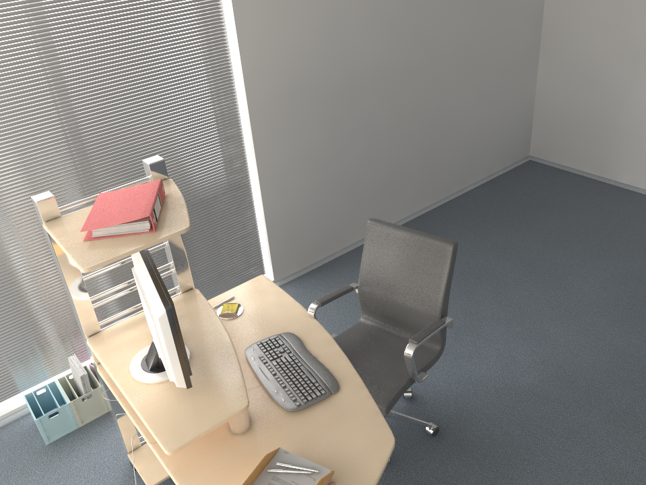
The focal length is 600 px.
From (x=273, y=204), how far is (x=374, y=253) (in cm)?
131

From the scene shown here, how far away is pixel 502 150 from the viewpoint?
564 cm

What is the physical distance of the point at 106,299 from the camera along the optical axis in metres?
2.67

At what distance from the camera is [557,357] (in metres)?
3.54

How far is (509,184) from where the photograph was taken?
5.52 meters

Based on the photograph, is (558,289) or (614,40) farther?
(614,40)

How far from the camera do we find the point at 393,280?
2.96 meters

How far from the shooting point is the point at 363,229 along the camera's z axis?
481 centimetres

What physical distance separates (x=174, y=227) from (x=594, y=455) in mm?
2299

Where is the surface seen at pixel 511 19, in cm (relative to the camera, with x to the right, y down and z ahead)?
(159, -188, 502)

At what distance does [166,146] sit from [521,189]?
3.31 metres

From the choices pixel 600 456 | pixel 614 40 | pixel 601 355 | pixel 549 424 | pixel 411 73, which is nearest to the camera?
pixel 600 456

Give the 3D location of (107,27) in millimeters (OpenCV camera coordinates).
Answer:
(-1124, -1117, 3105)

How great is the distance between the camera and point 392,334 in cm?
309

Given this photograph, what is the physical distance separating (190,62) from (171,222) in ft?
5.15

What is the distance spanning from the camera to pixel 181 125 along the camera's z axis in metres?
3.57

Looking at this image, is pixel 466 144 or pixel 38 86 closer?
pixel 38 86

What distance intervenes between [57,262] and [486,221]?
3524 mm

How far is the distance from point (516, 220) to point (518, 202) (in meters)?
0.33

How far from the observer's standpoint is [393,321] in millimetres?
3083

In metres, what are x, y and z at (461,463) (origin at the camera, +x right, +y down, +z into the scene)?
(0.68, 1.09, 2.97)

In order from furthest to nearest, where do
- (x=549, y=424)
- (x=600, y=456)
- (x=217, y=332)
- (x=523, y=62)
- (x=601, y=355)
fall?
1. (x=523, y=62)
2. (x=601, y=355)
3. (x=549, y=424)
4. (x=600, y=456)
5. (x=217, y=332)

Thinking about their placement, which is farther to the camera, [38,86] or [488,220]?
[488,220]
